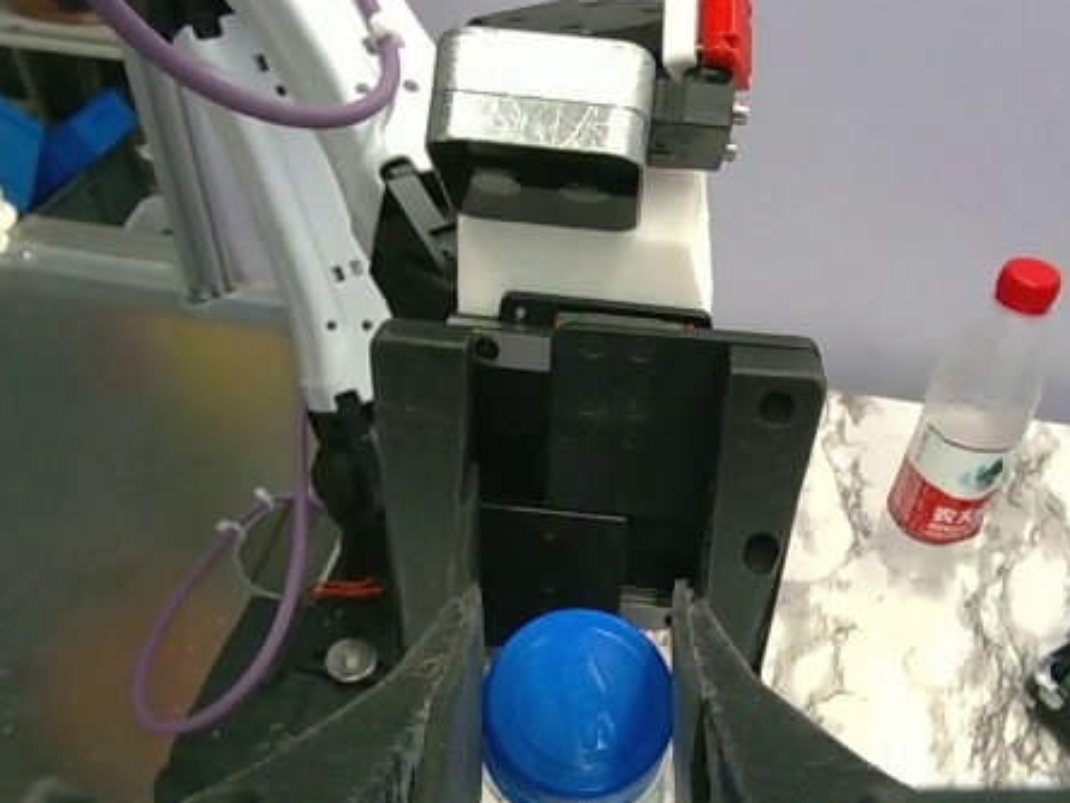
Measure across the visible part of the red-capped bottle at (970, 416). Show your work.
Physical size ≈ 5.7 cm
Edge pixels: (926, 400), (1021, 435)
Size in pixels = √((1021 - 926)² + (435 - 400)²) = 101 px
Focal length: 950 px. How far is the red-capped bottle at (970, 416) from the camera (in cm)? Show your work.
Distance from the camera = focal length · physical size / size in pixels = 950 · 5.7 / 101 = 53.6 cm
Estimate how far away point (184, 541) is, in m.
0.62
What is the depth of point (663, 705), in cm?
14.0
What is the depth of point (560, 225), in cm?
20.8
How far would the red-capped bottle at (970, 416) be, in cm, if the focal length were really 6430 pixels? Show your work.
Distance from the camera = focal length · physical size / size in pixels = 6430 · 5.7 / 101 = 362.9 cm
